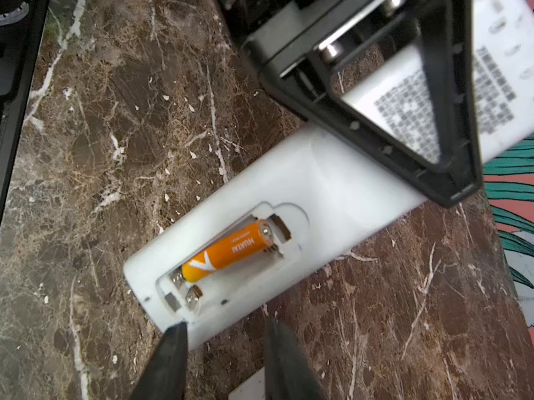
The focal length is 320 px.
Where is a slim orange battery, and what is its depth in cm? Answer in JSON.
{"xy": [251, 240], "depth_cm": 12.3}
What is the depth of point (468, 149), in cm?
10.7
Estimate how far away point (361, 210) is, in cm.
12.0
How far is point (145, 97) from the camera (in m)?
0.349
